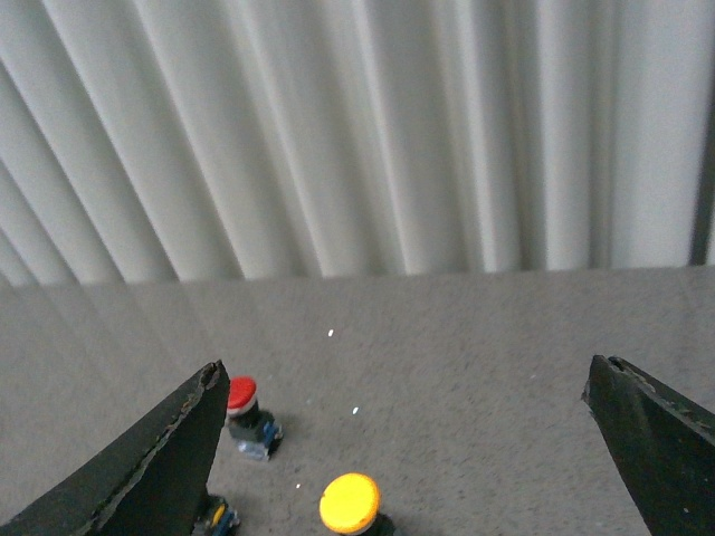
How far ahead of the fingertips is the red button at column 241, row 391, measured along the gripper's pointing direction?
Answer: about 21 cm
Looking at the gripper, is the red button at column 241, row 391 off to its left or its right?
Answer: left
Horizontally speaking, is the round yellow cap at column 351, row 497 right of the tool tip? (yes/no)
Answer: no
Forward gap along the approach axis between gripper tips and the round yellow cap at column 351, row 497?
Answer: about 9 cm
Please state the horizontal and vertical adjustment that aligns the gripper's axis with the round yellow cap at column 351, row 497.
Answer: left by 1 cm; down by 19 cm
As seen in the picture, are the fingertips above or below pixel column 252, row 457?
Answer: above
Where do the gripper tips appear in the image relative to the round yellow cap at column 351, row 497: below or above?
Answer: above
